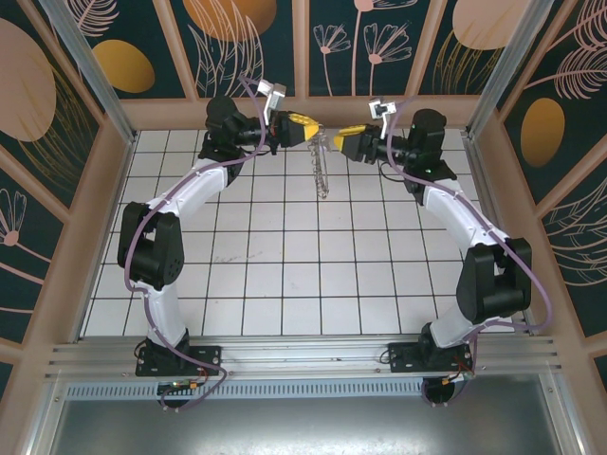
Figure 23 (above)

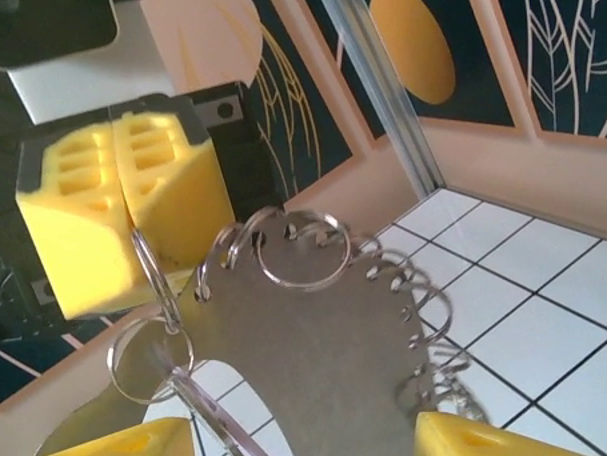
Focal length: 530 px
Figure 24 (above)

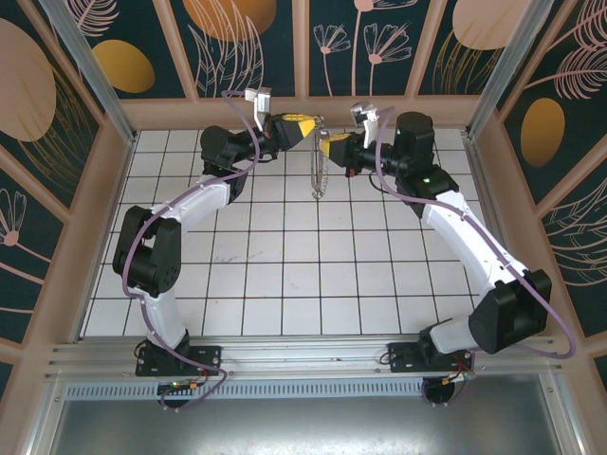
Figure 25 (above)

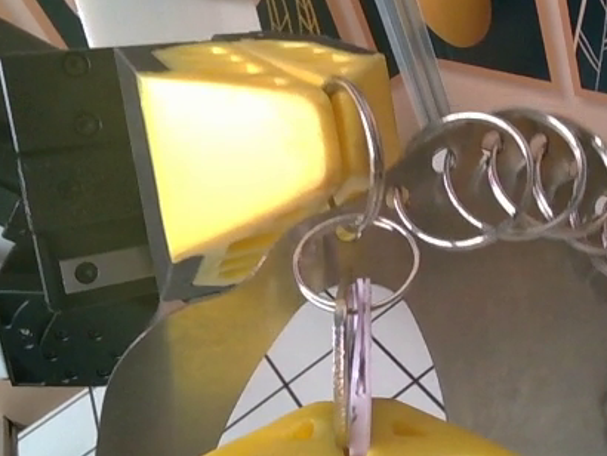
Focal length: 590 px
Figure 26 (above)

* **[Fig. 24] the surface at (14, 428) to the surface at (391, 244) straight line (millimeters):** 630
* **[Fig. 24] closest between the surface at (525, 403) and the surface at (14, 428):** surface at (525, 403)
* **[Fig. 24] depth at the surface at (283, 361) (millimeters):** 123
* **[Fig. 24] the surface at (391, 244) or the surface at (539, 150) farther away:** surface at (391, 244)
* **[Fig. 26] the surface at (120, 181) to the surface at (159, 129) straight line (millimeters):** 59
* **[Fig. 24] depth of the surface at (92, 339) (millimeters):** 772
